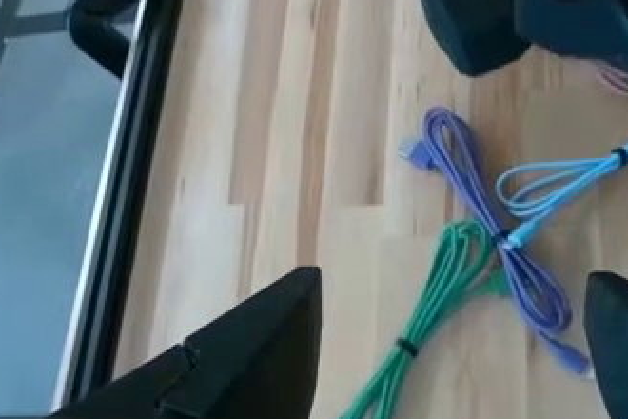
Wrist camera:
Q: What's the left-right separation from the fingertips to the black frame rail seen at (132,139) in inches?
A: 8.7 left
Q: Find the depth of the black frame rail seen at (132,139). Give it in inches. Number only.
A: 18.7
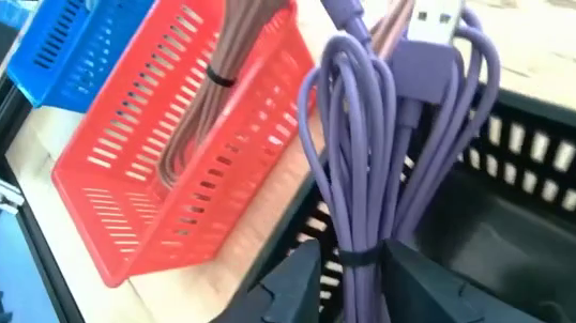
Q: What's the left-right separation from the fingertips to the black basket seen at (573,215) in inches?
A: 3.1 right
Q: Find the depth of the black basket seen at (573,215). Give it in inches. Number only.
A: 4.8
